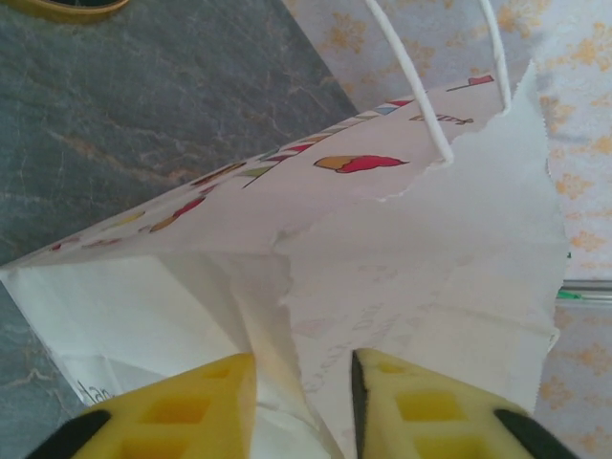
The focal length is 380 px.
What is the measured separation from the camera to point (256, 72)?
1.371ft

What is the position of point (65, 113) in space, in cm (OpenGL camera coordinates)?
(-17.4, 8.7, -27.5)

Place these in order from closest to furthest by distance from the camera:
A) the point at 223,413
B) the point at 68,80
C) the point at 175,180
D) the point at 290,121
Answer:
the point at 223,413 < the point at 68,80 < the point at 175,180 < the point at 290,121

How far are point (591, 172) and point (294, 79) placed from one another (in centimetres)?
44.0

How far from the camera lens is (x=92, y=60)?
0.292 meters

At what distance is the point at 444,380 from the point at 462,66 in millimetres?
497

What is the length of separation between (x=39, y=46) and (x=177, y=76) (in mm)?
107

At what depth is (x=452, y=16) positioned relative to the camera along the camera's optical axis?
0.430 metres

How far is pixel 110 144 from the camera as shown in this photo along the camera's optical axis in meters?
0.297

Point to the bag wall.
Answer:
(421,277)

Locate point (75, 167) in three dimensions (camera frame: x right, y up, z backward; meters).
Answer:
(-0.168, 0.047, -0.277)

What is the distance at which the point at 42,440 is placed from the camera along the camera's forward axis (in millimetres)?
250

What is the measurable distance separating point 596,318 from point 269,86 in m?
0.725

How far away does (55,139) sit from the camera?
269mm

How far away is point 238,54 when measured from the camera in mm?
400

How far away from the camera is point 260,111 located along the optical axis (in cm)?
41.7

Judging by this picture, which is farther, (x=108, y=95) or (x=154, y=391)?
(x=108, y=95)
